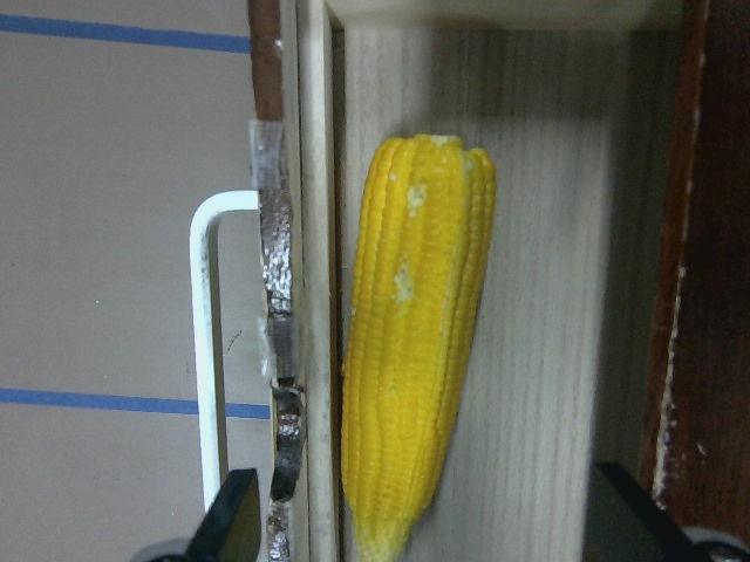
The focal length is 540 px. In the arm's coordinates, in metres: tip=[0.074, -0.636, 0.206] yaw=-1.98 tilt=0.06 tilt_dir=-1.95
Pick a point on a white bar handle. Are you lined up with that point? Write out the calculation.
White bar handle: pixel (204, 227)
Spot straight below the gripper: (402, 415)
Gap right in the image ≈ -0.075 m
Gap up in the image ≈ 0.074 m
Image right, in the arm's axes = (cos(yaw), sin(yaw)) = (cos(-1.98), sin(-1.98)) = (-0.398, -0.917)
Image up, in the arm's axes = (-sin(yaw), cos(yaw)) = (0.917, -0.398)
Move = gap right * image right + gap up * image up = -0.075 * (-0.398, -0.917) + 0.074 * (0.917, -0.398) = (0.098, 0.039) m
New position = tip + move = (0.074, -0.636) + (0.098, 0.039) = (0.172, -0.597) m
Distance to move = sqrt(0.098^2 + 0.039^2) = 0.105 m
Lined up (within 0.02 m)? 0.105 >= 0.02, so no
